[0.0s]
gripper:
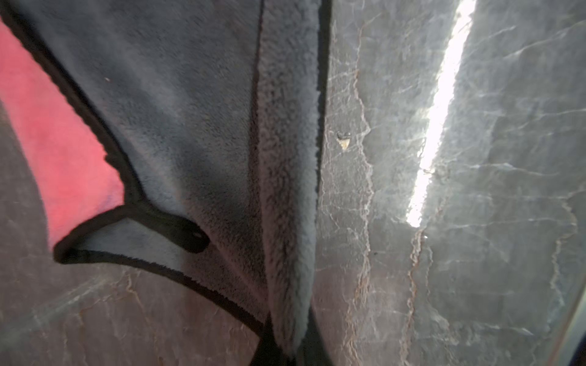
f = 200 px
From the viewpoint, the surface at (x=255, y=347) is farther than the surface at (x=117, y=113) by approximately 22 mm.
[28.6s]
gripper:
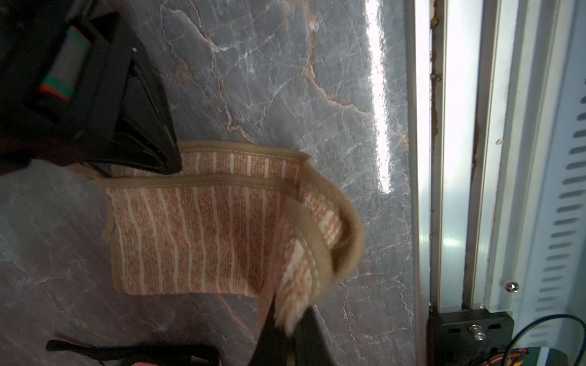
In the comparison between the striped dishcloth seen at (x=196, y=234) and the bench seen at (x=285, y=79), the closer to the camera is the bench.
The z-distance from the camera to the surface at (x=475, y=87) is 136 mm.
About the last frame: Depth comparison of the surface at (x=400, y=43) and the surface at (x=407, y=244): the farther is the surface at (x=407, y=244).
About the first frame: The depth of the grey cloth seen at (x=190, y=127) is 110 mm.
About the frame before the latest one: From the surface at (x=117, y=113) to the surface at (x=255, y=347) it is 157 mm.
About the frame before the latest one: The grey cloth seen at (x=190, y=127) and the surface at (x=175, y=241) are 63 mm apart.
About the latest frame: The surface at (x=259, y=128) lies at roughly 151 mm from the camera.
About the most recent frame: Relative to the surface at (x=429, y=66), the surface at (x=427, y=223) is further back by 36 mm.
